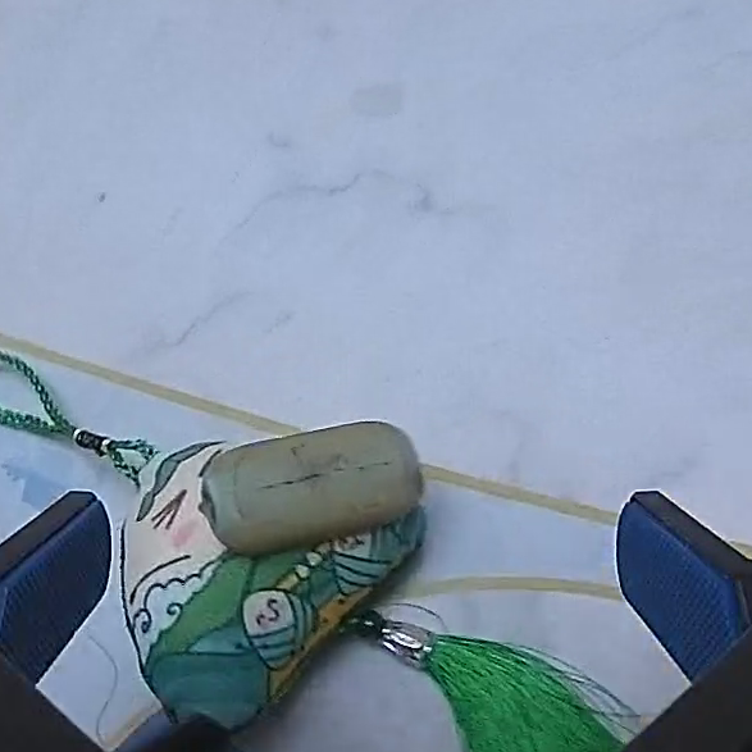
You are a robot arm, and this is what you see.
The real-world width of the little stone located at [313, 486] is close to 25 millimeters.
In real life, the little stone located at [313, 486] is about 50 millimeters long.
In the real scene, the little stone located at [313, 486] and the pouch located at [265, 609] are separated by 31 millimeters, point to point.
